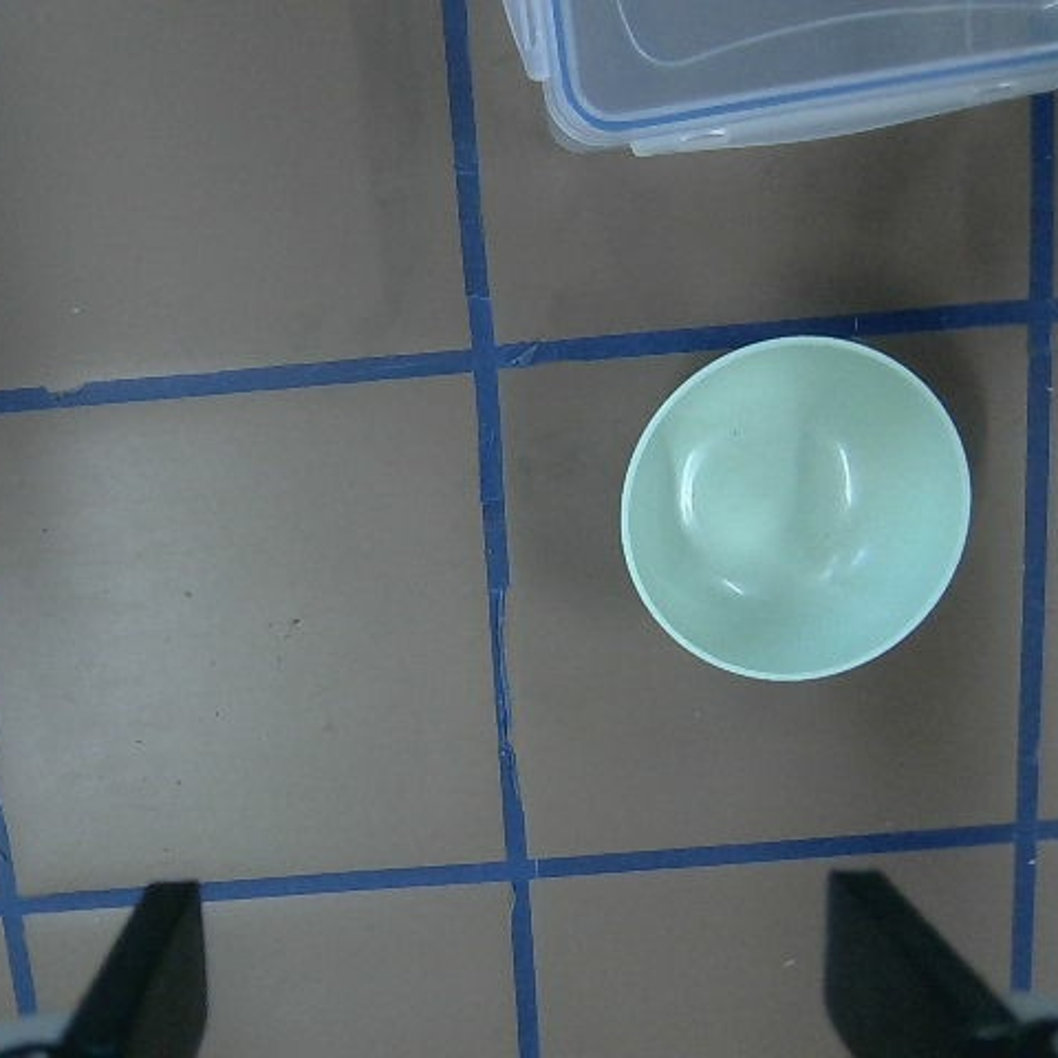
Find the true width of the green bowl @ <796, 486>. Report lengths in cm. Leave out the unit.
13
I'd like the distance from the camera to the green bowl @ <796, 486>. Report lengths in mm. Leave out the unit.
446
